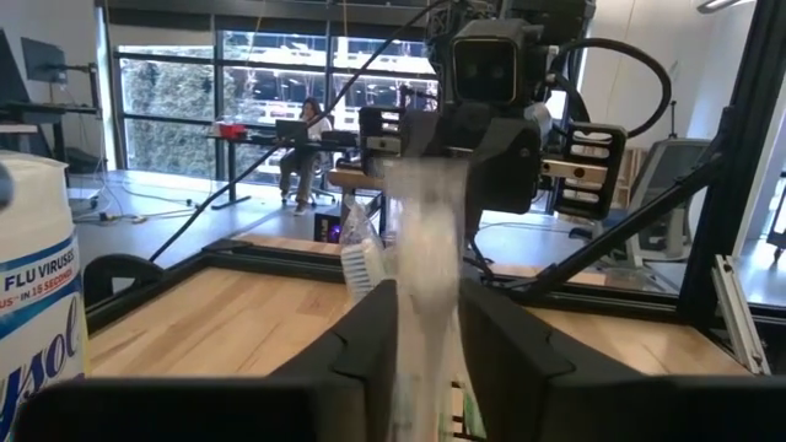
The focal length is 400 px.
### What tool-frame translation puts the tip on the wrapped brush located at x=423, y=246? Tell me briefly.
It's 3 mm to the left, 12 mm up and 5 mm forward.

